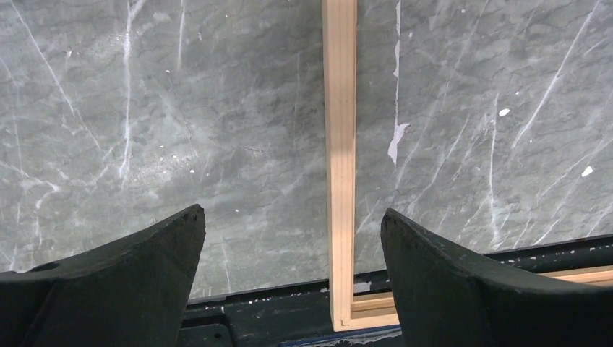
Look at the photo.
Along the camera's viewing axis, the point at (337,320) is 27 cm out.
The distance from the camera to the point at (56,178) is 21 cm.
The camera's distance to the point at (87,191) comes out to 22 cm.
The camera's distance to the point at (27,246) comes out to 23 cm.
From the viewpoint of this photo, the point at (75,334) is 7 cm away.
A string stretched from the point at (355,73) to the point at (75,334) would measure 18 cm.
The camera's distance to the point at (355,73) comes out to 20 cm.
